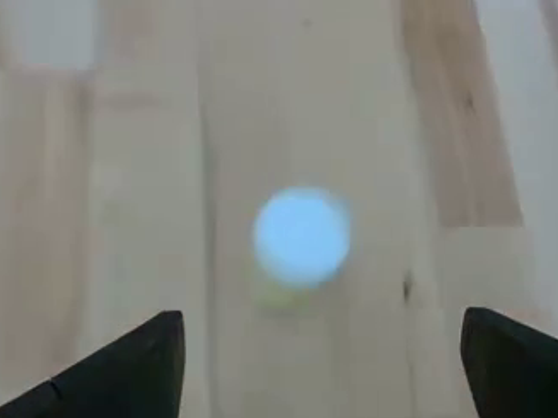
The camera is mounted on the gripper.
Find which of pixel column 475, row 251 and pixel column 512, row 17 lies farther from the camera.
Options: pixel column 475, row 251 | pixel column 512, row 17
pixel column 512, row 17
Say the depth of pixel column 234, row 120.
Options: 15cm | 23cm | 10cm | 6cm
23cm
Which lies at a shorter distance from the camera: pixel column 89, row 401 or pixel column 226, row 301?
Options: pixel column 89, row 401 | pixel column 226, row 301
pixel column 89, row 401
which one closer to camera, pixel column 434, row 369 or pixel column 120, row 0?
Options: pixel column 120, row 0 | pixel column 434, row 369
pixel column 434, row 369
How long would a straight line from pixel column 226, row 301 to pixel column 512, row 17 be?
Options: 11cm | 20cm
20cm
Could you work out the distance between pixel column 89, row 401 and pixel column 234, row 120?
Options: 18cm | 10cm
18cm
